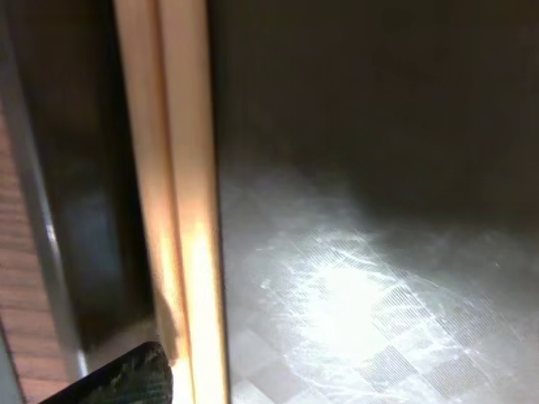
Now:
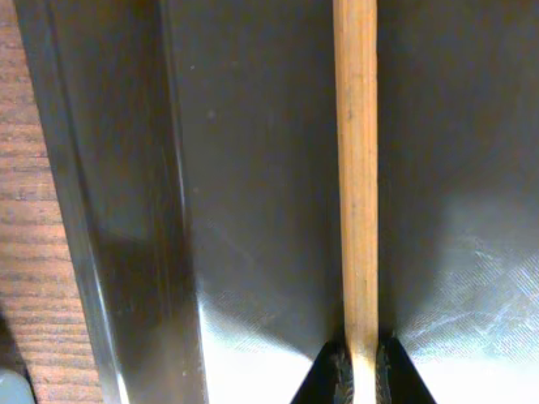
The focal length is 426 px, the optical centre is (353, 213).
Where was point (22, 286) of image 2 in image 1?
out of view
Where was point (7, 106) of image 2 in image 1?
out of view
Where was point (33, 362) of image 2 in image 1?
out of view
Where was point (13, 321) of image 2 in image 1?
out of view
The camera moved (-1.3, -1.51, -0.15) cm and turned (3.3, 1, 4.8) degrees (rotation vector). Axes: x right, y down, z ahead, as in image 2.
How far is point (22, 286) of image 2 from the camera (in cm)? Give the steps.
Match in image 1: out of view, so can't triangulate
Depth by eye ≈ 9.1 cm
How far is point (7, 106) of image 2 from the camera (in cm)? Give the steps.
Match in image 1: out of view, so can't triangulate
Depth by eye ≈ 7.6 cm
